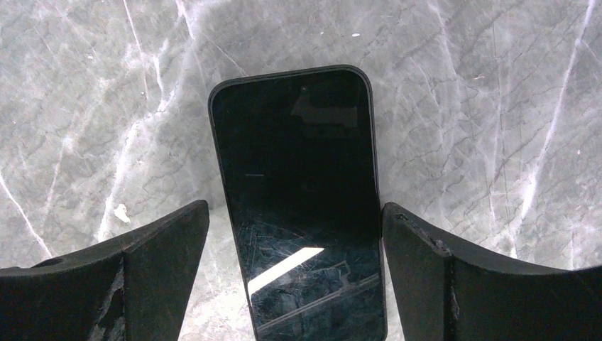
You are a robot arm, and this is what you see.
Prompt: Is it more than 4 inches from the camera to the black phone at (291, 142)? Write 1 for yes and 0 for no.
Response: 1

Prompt: The point at (412, 226) or the point at (250, 177), which one's closer?
Response: The point at (412, 226).

Prompt: From the camera, how far is the point at (30, 187)?
Response: About 6.1 inches.

Prompt: Can you tell how far the point at (380, 214) is from the camera?
Response: About 5.9 inches.

Prompt: From the camera's point of view, is the point at (49, 158) more than 10 inches away? Write 1 for yes and 0 for no.
Response: 0

Prompt: distance from camera to the point at (553, 182)?
Response: About 5.8 inches.

Prompt: Depth reading at the point at (104, 41)?
Response: About 5.4 inches.

